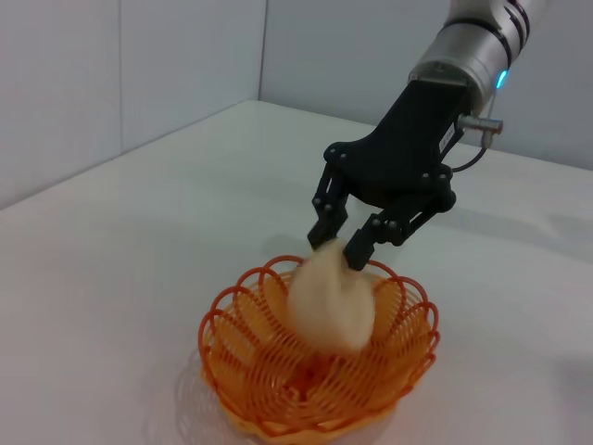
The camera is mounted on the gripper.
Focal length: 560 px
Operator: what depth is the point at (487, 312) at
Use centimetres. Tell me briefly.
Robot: 47.3 centimetres or so.
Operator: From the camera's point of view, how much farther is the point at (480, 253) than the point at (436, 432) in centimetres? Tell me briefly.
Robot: Around 22.2 centimetres, I think.
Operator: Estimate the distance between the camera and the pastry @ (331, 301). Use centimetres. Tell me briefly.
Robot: 33.7 centimetres from the camera.
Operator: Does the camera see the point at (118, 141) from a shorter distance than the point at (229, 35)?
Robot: yes
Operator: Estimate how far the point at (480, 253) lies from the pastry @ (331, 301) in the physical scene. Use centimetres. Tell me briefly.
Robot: Estimated: 28.5 centimetres.
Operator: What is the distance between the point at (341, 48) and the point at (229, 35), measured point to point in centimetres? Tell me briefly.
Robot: approx 18.2 centimetres
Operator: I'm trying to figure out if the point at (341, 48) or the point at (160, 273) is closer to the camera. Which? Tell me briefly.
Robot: Closer: the point at (160, 273)
